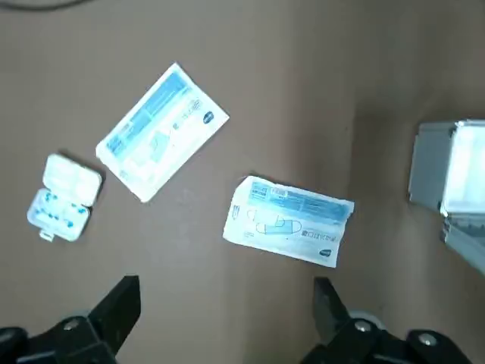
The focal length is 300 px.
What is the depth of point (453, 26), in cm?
55.0
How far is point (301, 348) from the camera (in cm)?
65.7
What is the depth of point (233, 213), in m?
0.604
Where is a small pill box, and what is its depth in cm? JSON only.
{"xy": [59, 211], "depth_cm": 60.5}
